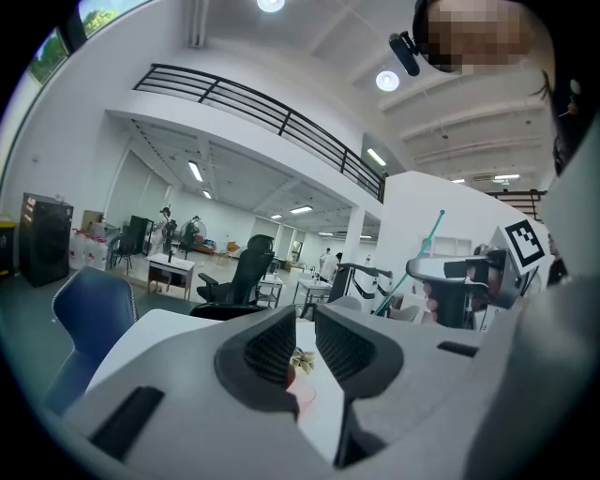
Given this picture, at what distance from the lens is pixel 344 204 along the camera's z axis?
3.659 metres

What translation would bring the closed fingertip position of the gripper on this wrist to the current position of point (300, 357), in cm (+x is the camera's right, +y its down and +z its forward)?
(-1.2, 28.9, 22.4)

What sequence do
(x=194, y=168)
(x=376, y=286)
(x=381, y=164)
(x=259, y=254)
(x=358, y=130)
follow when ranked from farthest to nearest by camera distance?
1. (x=381, y=164)
2. (x=358, y=130)
3. (x=194, y=168)
4. (x=376, y=286)
5. (x=259, y=254)

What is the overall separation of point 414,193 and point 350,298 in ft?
9.916

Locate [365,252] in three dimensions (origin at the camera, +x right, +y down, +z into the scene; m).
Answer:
(2.561, 0.584, 5.416)

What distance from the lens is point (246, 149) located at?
1.837 meters

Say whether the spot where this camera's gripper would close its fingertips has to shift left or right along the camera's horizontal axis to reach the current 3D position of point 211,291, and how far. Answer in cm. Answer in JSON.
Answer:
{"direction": "left", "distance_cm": 85.8}

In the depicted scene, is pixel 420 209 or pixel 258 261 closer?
pixel 258 261

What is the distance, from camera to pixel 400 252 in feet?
8.679

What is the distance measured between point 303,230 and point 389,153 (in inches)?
161.94

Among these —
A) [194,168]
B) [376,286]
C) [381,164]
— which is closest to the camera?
[376,286]

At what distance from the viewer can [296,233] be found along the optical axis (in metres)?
5.493

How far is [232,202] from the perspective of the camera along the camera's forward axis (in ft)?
16.629

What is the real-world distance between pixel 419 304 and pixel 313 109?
4.379 m

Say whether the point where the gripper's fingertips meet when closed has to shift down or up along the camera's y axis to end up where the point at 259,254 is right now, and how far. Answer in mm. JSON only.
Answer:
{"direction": "down", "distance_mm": 91}

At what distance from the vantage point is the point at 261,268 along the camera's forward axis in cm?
130.7

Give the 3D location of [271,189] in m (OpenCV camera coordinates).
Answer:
(-0.828, -1.325, 3.703)

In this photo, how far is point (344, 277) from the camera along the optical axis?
223.6 cm

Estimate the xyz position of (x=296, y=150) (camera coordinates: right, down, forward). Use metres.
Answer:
(-0.083, -1.452, 2.115)

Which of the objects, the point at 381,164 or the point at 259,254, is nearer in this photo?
the point at 259,254

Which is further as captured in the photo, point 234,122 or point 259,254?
point 234,122

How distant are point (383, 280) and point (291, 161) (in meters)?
2.691

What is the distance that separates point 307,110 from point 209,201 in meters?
4.589

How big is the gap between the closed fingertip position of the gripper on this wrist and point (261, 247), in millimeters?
1181

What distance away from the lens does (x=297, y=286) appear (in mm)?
2770

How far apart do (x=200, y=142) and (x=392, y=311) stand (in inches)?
153.68

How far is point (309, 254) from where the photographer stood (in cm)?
521.9
